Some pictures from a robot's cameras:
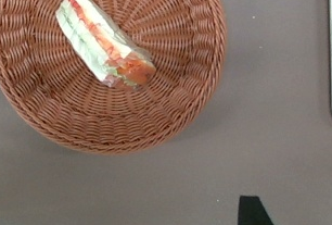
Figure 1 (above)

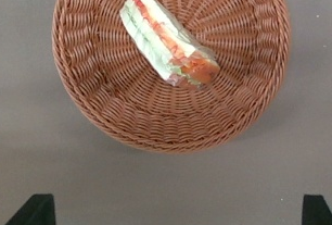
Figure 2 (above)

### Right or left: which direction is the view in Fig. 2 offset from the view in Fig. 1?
Left.

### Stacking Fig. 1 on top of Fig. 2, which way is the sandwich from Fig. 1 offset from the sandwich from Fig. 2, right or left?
Left.

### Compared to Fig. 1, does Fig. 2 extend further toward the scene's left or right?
Left.

